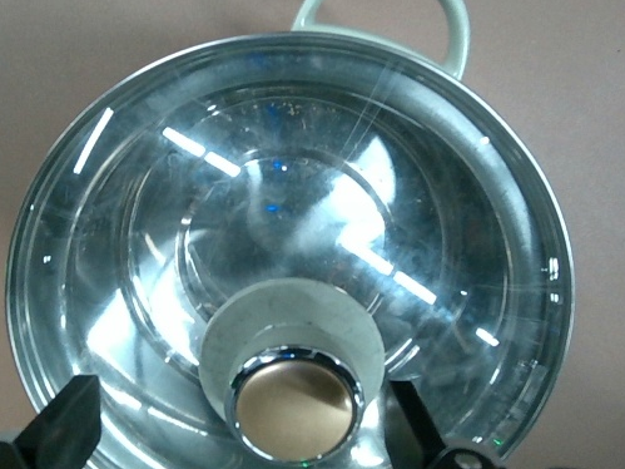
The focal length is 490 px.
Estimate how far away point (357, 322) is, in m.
0.168
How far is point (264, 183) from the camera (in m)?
0.254
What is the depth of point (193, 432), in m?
0.238
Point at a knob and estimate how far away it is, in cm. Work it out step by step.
Location: (294, 396)
Endpoints: (229, 301), (355, 428)
Apparent size = √((355 - 229)² + (428 - 301)²) = 179 px
Actual size ≈ 5.8 cm
Depth = focal length · actual size / apparent size = 490 · 5.8 / 179 = 15.9 cm
